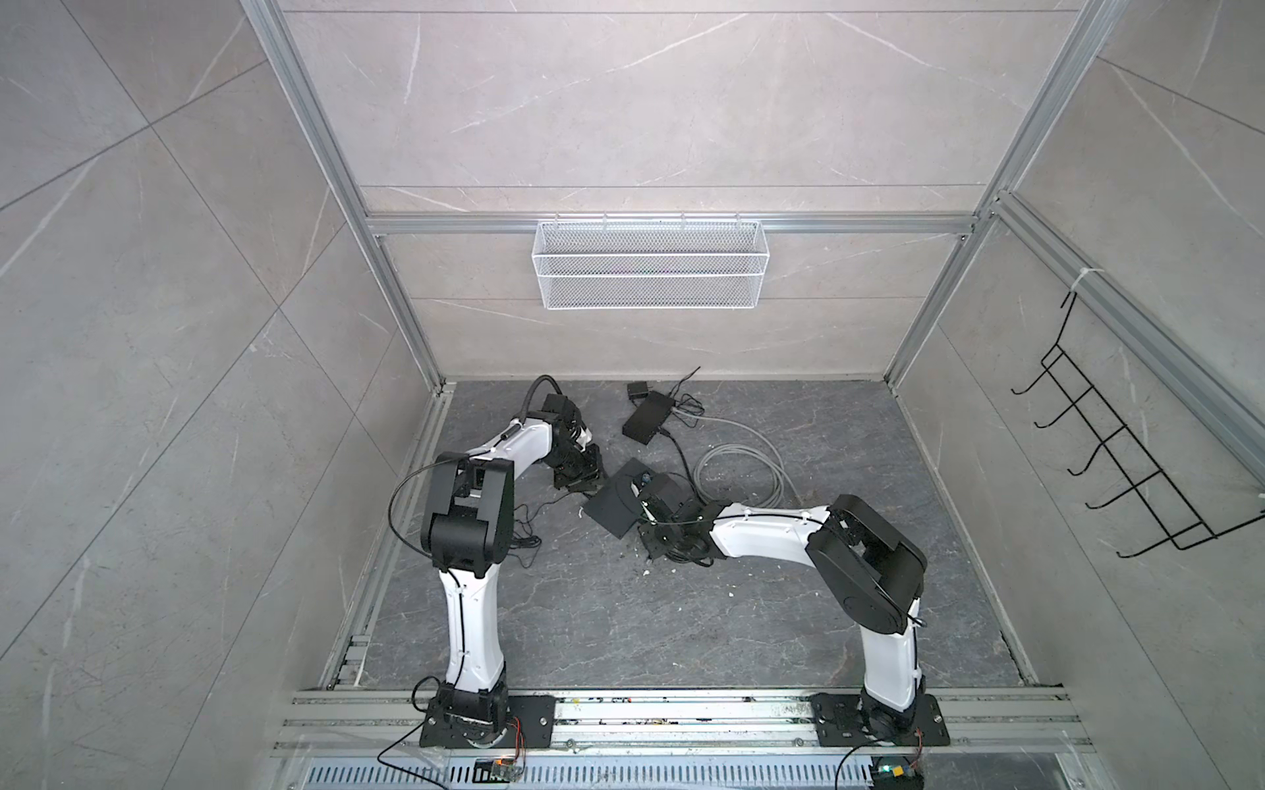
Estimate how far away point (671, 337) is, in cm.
117.5
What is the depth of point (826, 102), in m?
0.793
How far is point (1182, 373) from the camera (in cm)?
58.2
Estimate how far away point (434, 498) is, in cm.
57.3
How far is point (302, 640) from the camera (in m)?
0.784
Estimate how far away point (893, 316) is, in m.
1.126
